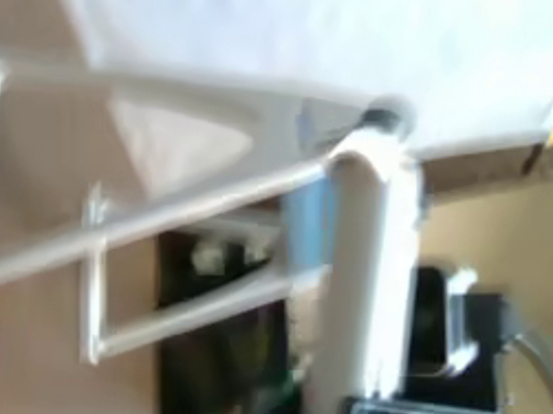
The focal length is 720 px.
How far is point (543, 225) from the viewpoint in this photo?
2389mm

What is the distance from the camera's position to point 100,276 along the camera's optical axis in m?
0.73

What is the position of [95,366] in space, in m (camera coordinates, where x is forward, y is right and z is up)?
(0.732, -0.186, -0.163)

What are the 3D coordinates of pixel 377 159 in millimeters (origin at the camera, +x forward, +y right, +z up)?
(227, 32, 15)

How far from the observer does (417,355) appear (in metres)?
0.28

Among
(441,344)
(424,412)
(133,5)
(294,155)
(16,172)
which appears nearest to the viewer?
(424,412)

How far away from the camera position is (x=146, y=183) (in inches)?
42.13

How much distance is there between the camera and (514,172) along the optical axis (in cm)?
123.8

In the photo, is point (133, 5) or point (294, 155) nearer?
point (294, 155)

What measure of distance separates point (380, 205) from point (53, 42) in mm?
537

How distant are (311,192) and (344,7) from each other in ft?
1.13

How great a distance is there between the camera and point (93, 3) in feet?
2.44

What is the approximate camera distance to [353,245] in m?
0.23

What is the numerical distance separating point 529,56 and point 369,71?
0.21 metres

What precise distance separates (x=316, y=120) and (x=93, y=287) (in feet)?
1.16

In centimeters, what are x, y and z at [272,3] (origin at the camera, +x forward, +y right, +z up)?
(78.3, -0.6, 22.6)

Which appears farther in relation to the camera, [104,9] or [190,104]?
[104,9]

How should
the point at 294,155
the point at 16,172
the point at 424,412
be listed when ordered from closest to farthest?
the point at 424,412, the point at 294,155, the point at 16,172

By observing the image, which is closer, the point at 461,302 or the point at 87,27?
the point at 461,302

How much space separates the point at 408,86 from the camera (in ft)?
3.17

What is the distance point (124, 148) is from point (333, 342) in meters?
0.78

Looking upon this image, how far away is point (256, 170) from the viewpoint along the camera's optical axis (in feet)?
1.45

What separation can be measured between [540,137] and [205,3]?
0.63 meters
